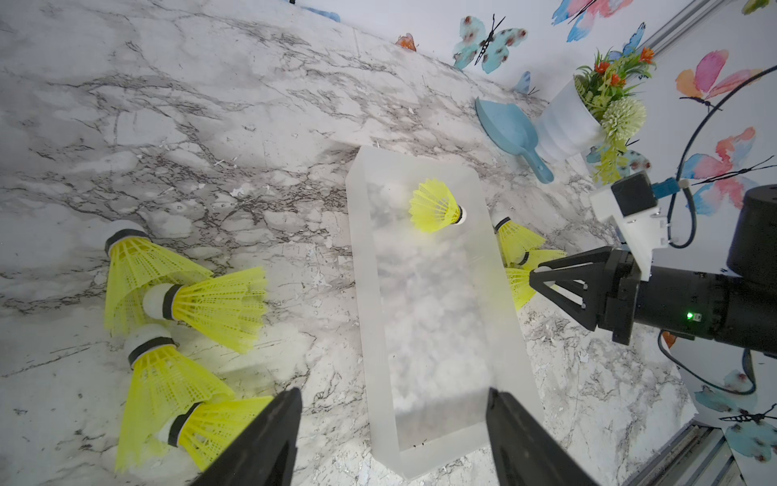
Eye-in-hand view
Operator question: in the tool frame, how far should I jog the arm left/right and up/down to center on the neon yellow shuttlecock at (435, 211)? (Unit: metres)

0.053 m right and 0.026 m down

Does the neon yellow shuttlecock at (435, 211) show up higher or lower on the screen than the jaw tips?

higher

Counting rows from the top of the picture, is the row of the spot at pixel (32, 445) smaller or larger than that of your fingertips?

larger

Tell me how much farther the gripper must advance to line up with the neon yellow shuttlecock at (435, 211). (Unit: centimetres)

25.3 cm

